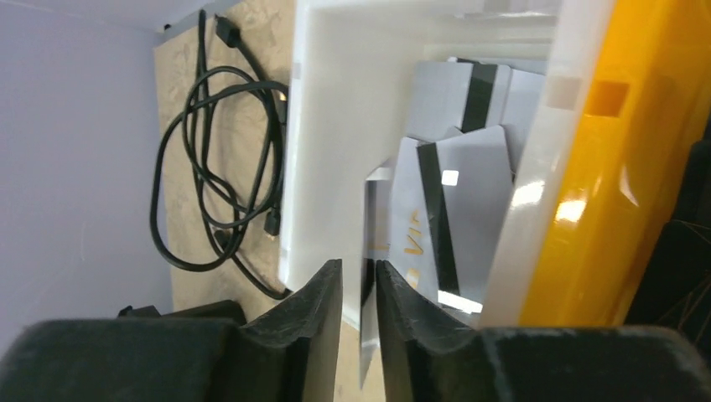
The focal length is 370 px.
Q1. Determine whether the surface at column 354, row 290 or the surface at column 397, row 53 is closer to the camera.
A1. Looks like the surface at column 397, row 53.

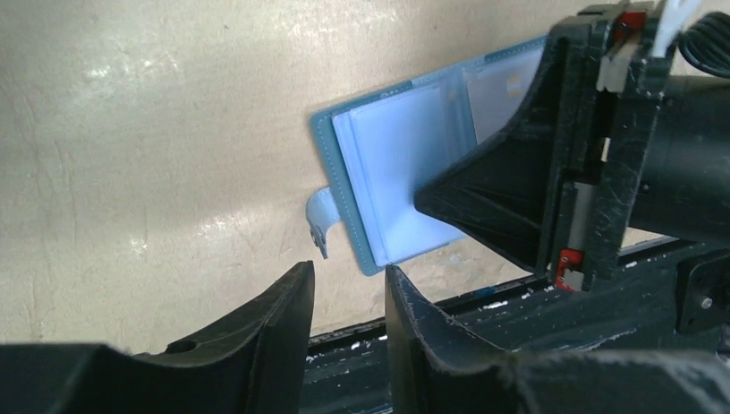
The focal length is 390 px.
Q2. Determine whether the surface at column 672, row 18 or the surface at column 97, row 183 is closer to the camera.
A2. Looks like the surface at column 672, row 18.

